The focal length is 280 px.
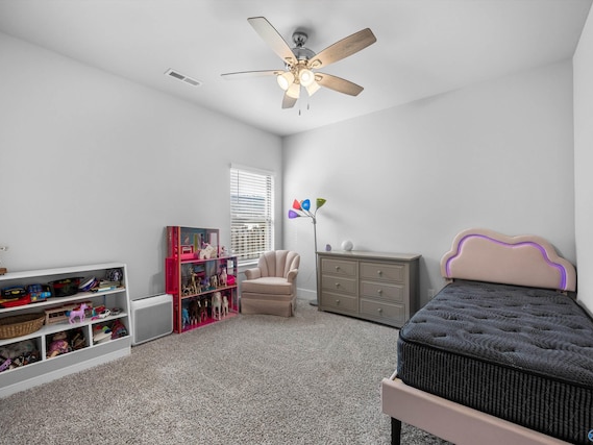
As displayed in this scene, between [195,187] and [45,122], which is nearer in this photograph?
[45,122]

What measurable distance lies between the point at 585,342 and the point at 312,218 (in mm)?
3515

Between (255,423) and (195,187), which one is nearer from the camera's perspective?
(255,423)

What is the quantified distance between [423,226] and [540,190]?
119 cm

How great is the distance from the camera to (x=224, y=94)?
343 centimetres

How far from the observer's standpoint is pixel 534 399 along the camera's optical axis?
3.92ft

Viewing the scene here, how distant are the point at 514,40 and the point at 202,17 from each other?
2603 mm

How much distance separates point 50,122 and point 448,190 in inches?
166

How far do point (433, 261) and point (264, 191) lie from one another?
2798mm

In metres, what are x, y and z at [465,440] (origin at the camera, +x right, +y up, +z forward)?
(0.79, -1.02, 1.32)

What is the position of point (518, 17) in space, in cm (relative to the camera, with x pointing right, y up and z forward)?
(168, 156, 213)

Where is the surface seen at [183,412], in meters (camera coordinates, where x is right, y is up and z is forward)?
(-0.74, -1.25, 1.85)

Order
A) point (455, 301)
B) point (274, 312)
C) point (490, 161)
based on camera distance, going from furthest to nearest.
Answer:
point (274, 312) → point (490, 161) → point (455, 301)

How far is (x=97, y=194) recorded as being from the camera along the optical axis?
2859 mm

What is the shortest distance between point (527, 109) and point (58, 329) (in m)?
4.86

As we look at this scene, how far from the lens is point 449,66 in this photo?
281cm

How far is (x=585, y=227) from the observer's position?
2.23 m

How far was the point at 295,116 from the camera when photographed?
413 centimetres

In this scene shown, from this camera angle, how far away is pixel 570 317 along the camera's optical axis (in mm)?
1848

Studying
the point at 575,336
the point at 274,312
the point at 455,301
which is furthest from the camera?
the point at 274,312

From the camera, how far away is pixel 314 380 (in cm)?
220

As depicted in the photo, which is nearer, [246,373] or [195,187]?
[246,373]

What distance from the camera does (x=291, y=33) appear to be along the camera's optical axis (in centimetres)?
233
